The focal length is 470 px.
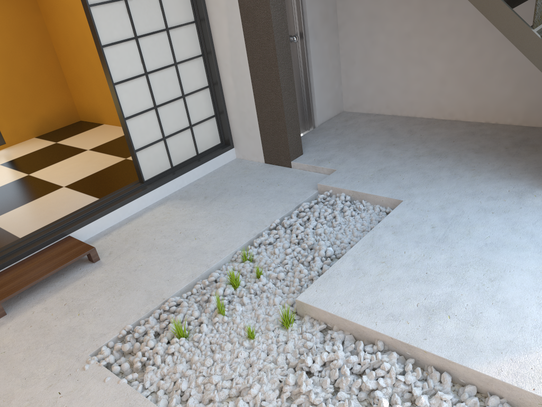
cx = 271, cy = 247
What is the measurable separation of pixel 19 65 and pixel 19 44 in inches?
9.0

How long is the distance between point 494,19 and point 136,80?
248cm

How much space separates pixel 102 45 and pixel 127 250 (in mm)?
1465

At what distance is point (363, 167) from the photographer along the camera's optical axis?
3.67m

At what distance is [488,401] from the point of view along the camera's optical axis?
1826 mm

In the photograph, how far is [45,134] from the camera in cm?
574

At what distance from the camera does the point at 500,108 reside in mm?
3960

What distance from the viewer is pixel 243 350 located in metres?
2.28

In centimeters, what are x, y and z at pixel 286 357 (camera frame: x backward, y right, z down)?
(-220, 7, 52)

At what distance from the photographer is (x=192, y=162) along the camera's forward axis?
4118 mm

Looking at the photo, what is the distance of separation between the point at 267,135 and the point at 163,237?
136 centimetres

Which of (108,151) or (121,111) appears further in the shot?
(108,151)

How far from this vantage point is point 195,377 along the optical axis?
2.18 metres

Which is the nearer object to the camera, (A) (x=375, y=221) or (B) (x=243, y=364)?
(B) (x=243, y=364)

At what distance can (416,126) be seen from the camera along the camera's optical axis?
4272 millimetres

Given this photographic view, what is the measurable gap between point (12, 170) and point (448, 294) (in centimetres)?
436

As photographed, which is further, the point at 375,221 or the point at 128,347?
the point at 375,221

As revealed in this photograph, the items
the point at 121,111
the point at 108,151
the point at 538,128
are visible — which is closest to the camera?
the point at 121,111

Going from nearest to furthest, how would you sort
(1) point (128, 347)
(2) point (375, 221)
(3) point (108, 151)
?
(1) point (128, 347) < (2) point (375, 221) < (3) point (108, 151)

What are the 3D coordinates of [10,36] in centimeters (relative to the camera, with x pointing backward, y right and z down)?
(-523, -292, -236)

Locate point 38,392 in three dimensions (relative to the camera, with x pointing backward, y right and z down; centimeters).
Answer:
(-220, -109, 68)

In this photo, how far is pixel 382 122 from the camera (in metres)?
4.51

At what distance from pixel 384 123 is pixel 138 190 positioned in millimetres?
2375
